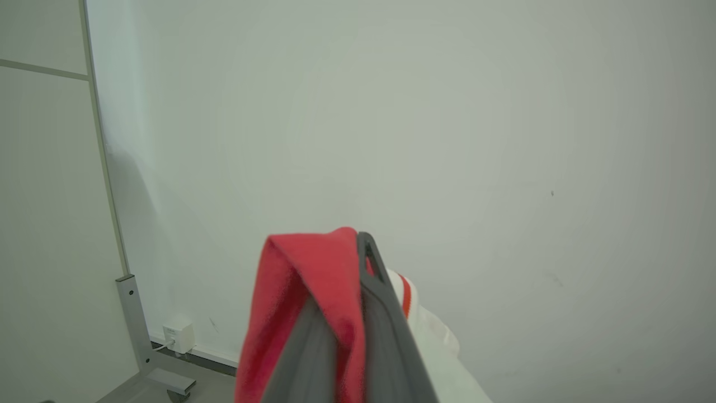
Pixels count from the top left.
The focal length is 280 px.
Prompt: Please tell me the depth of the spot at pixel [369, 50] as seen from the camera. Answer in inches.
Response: Looks like 20.7 inches.

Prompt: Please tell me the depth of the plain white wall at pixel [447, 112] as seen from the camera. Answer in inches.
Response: Looks like 20.0 inches.

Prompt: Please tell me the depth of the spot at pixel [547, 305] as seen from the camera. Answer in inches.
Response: Looks like 20.4 inches.

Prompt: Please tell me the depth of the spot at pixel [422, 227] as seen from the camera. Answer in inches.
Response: Looks like 22.5 inches.

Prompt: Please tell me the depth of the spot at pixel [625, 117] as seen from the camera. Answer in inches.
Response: Looks like 16.4 inches.

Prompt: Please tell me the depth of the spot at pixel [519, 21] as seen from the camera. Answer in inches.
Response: Looks like 17.1 inches.

